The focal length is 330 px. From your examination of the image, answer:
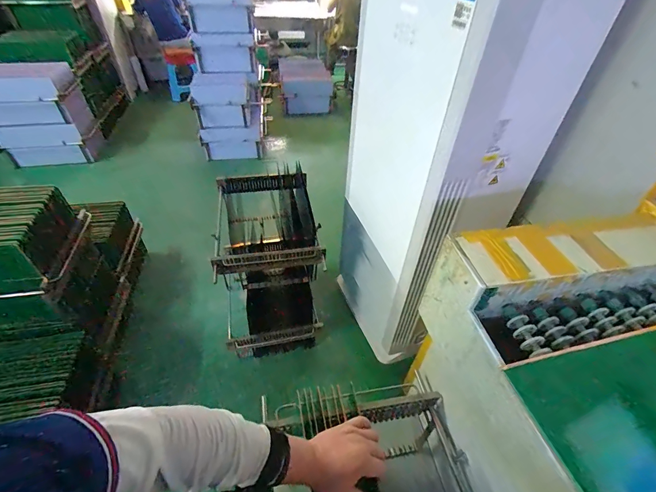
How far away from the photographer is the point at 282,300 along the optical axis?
145.6 cm

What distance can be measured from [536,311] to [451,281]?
0.547 ft

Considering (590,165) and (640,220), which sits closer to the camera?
(640,220)

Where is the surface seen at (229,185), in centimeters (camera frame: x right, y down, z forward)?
(-46.8, -28.4, 157.9)

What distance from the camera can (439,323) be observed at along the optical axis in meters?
0.762

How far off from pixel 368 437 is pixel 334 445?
0.211 ft

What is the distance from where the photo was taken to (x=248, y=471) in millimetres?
423

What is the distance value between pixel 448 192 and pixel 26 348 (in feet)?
5.196

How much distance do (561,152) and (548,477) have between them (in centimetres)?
94.4

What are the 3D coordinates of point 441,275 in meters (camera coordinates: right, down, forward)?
(0.245, 0.062, 0.719)

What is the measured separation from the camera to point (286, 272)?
142.5cm

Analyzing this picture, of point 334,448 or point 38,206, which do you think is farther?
point 38,206

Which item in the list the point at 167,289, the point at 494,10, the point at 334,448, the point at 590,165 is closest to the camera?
the point at 334,448

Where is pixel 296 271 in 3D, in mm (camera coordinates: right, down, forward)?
(-135, 106, 1423)

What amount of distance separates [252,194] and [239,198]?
0.063m

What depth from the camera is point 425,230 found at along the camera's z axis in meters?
1.043

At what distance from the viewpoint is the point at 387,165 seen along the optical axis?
57.41 inches

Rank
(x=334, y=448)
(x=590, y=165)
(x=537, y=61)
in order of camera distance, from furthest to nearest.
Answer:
(x=590, y=165)
(x=537, y=61)
(x=334, y=448)

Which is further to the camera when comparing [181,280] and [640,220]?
[181,280]

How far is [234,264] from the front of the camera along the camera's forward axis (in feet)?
3.968

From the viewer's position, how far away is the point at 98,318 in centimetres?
132.6

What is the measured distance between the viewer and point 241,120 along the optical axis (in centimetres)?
272.8

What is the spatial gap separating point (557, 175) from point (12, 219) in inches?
71.36
